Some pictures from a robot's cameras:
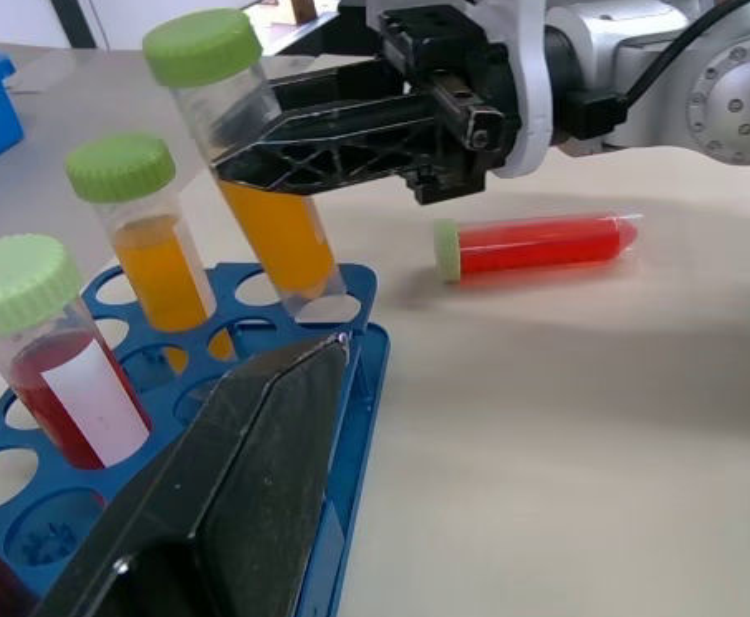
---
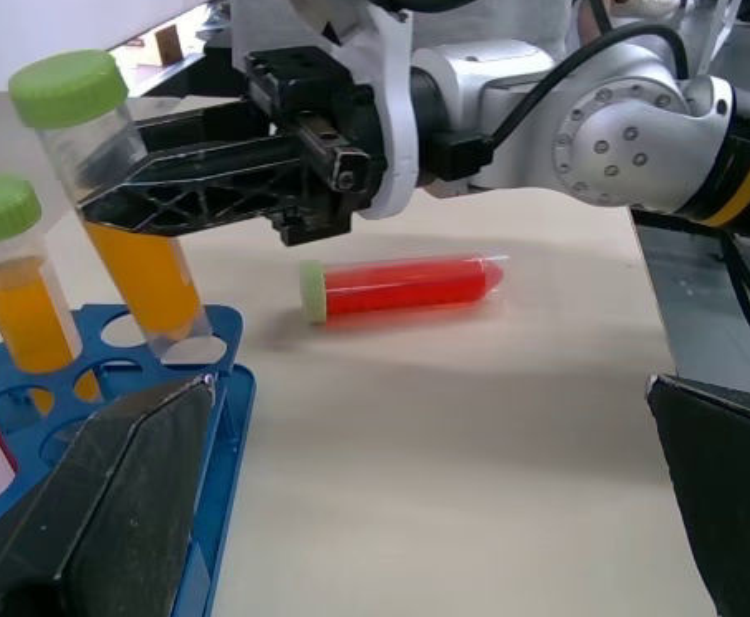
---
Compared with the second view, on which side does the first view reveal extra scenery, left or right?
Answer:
Left.
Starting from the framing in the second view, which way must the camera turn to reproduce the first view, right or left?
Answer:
Left.
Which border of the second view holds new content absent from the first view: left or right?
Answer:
Right.
